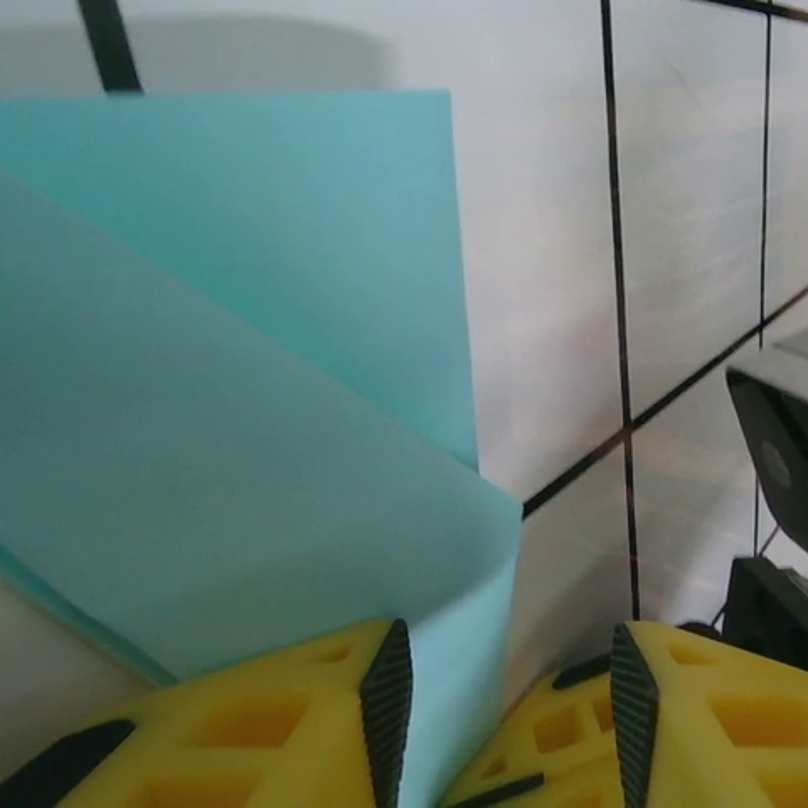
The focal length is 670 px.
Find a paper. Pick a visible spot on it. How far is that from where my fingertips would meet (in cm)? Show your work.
Where the fingertips would meet: pixel (511, 650), depth ≈ 9.4 cm
Paper: pixel (177, 483), depth ≈ 7.6 cm
Ahead = object depth - fingertip depth = 7.6 - 9.4 = -1.8 cm
Right of the fingertips ≈ -3.9 cm
Down from the fingertips ≈ -2.5 cm
Total distance = sqrt(ahead^2 + right^2 + down^2) = sqrt((-1.8)^2 + (-3.9)^2 + (-2.5)^2) = 5.0 cm
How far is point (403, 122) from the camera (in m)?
0.097
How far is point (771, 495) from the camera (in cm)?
14.4
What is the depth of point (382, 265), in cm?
9.8
